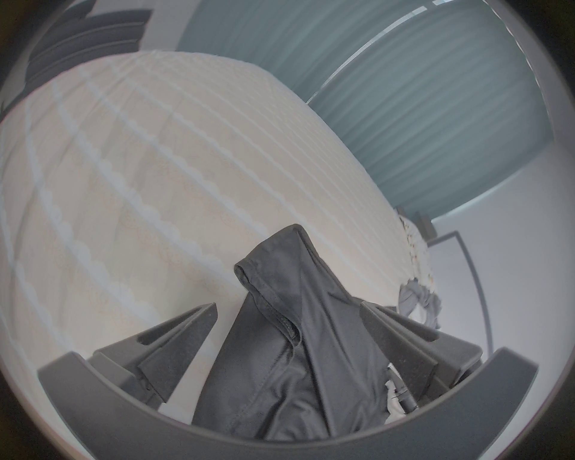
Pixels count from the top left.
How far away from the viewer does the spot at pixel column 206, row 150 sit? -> 0.204 m.
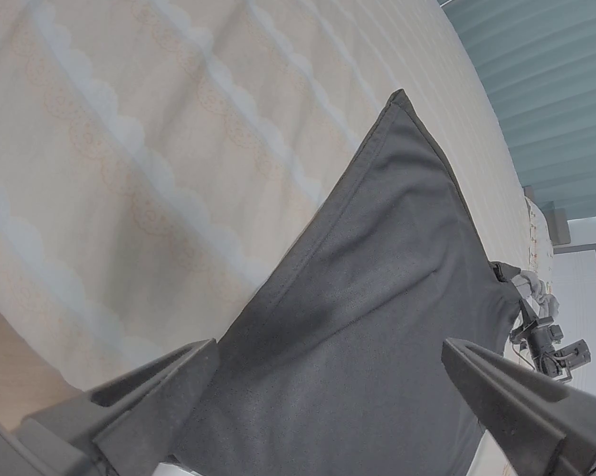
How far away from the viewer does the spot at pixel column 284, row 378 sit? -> 0.152 m.
